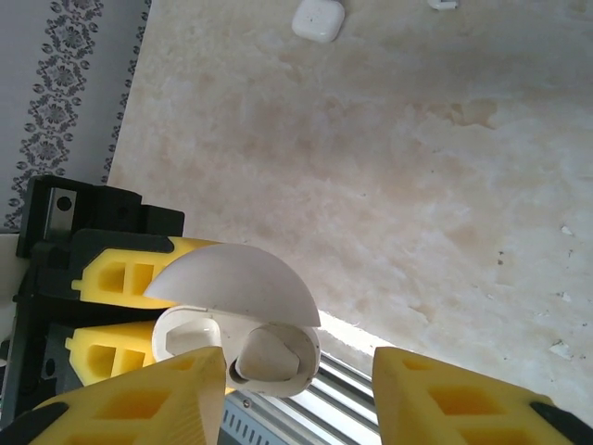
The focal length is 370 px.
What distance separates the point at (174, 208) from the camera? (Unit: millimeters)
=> I'd say 525 millimeters.
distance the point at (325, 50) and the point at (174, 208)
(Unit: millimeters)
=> Approximately 294 millimeters.
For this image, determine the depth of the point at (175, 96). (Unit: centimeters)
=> Close to 53.5 centimeters.
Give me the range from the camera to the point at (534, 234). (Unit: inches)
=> Around 12.1 inches.
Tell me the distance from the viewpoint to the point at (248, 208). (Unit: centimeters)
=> The depth is 45.9 centimeters.
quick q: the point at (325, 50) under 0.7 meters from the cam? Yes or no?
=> yes
